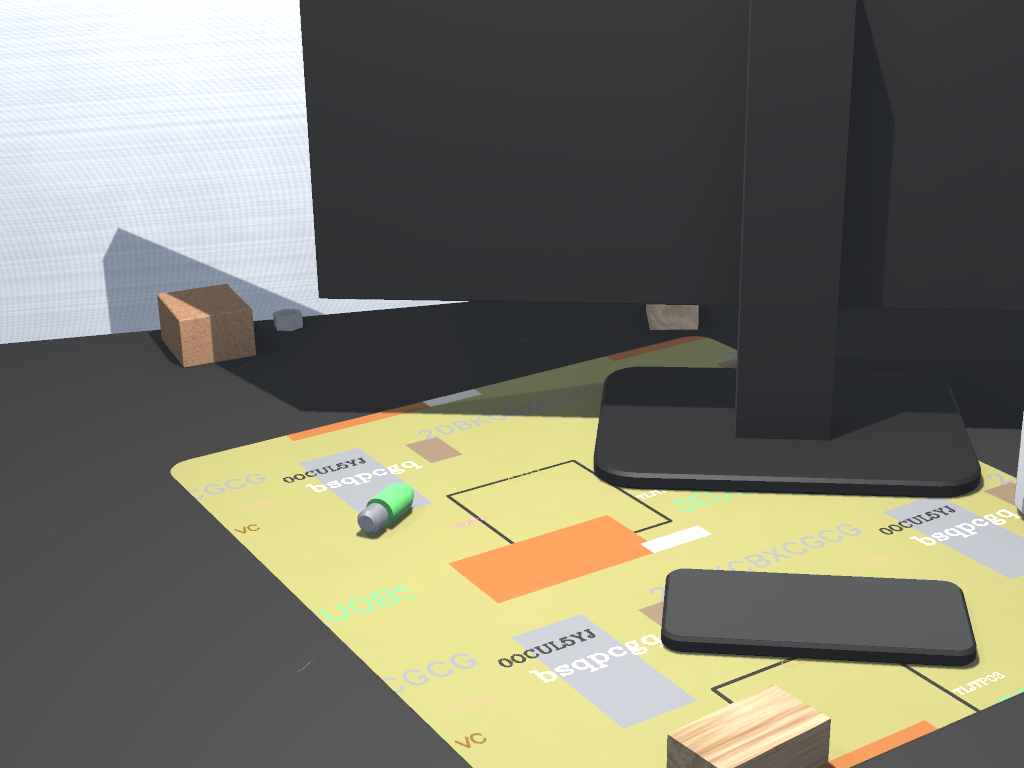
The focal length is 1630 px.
Work out how far the point at column 461, row 113 is from the camera's viewpoint. Use millimetres. Leave out the unit. 935
How far away from the viewer does the phone at column 817, row 617 sit, in millimetres? Leave out the unit. 772
depth from camera for the monitor at column 690, row 203
Use millimetres. Leave out the unit. 941
